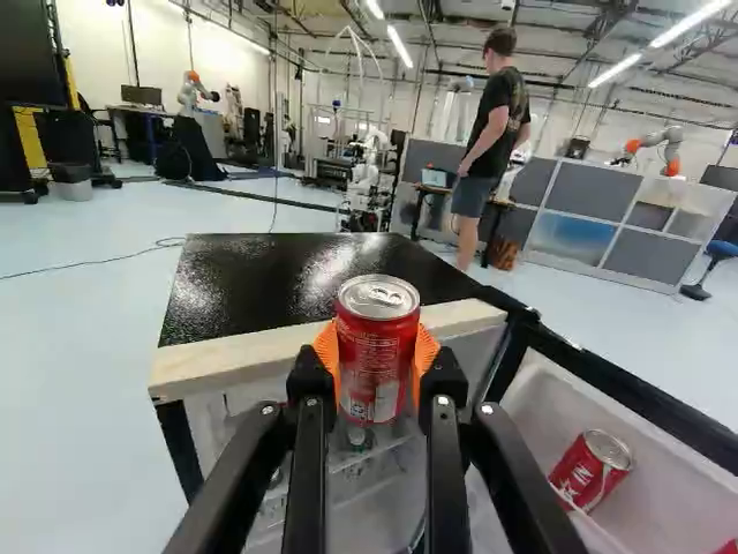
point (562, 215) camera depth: 10.7 feet.
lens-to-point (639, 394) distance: 1.0 feet.
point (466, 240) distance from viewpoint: 7.8 feet.
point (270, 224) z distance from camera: 10.9 feet.
